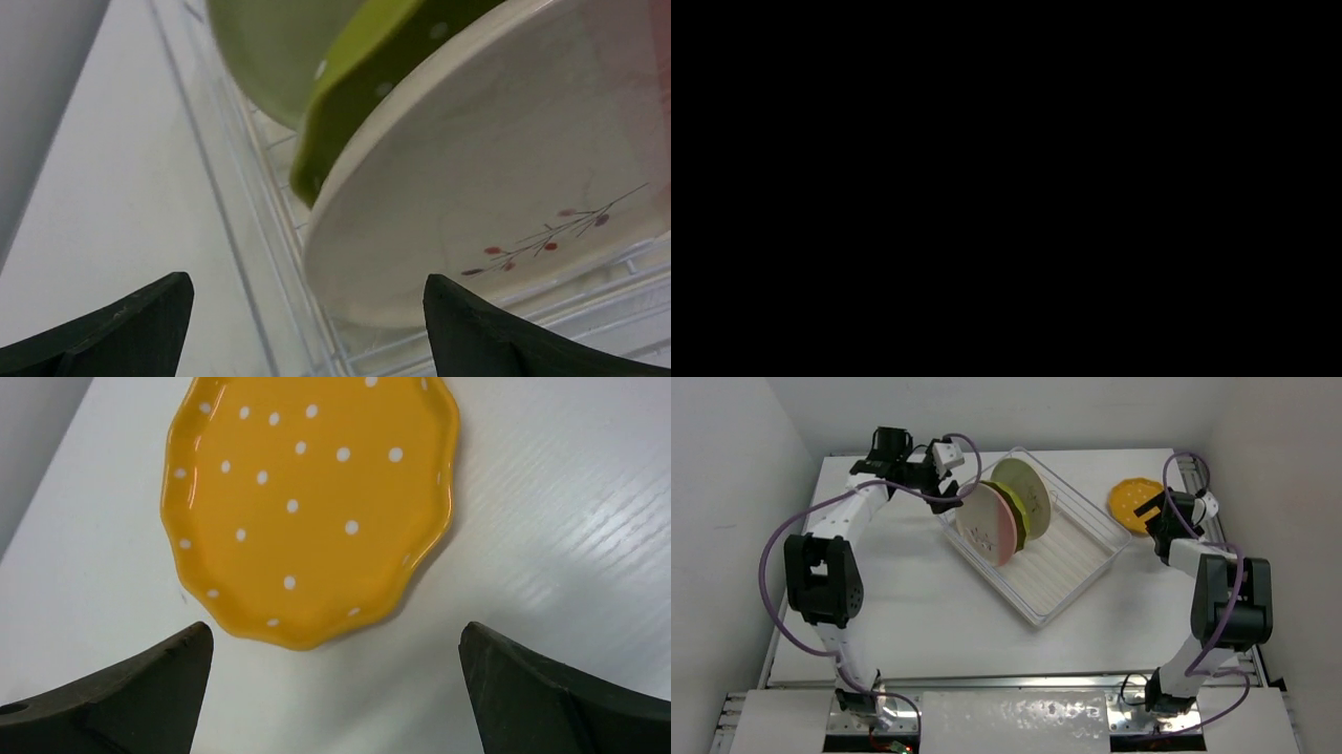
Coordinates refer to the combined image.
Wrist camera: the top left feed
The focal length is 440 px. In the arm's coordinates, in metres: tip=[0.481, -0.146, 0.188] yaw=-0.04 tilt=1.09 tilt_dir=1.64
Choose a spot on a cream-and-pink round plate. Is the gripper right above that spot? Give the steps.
Cream-and-pink round plate: pixel (501, 174)
Spot straight below the gripper: (322, 275)
Gap right in the image: about 0.069 m
Gap up in the image: about 0.035 m
Image right, in the arm's axes = (cos(yaw), sin(yaw)) = (cos(-0.04), sin(-0.04)) = (0.999, -0.040)
Image up, in the arm's axes = (-sin(yaw), cos(yaw)) = (0.040, 0.999)
Move = gap right * image right + gap up * image up = 0.069 * (0.999, -0.040) + 0.035 * (0.040, 0.999) = (0.070, 0.032) m
Target = tip + move = (0.481, -0.146) + (0.070, 0.032) = (0.551, -0.114) m
Distance to move = sqrt(0.070^2 + 0.032^2) = 0.077 m
Lined up (within 0.02 m)? 0.077 >= 0.02, so no
